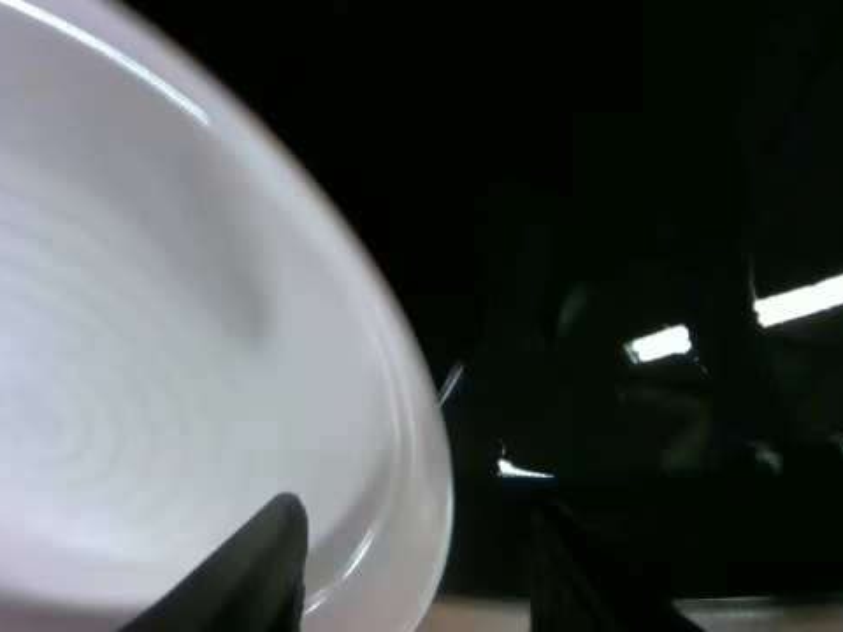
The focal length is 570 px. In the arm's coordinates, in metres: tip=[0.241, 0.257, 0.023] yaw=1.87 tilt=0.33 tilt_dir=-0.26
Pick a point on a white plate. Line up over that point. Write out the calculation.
White plate: pixel (139, 360)
Where the gripper would land: (445, 363)
Offset right in the image ≈ -0.066 m
Offset up in the image ≈ 0.000 m
Image right, in the arm's axes = (cos(yaw), sin(yaw)) = (cos(1.87), sin(1.87)) = (-0.295, 0.956)
Image up, in the arm's axes = (-sin(yaw), cos(yaw)) = (-0.956, -0.295)
Move = offset right × image right + offset up × image up = -0.066 × (-0.295, 0.956) + 0.000 × (-0.956, -0.295) = (0.019, -0.063) m
New position = tip + move = (0.241, 0.257) + (0.019, -0.063) = (0.260, 0.194) m
Distance to move = √(0.019² + (-0.063)²) = 0.066 m
Lined up before the move (within 0.02 m)? 0.066 ≥ 0.02, so no
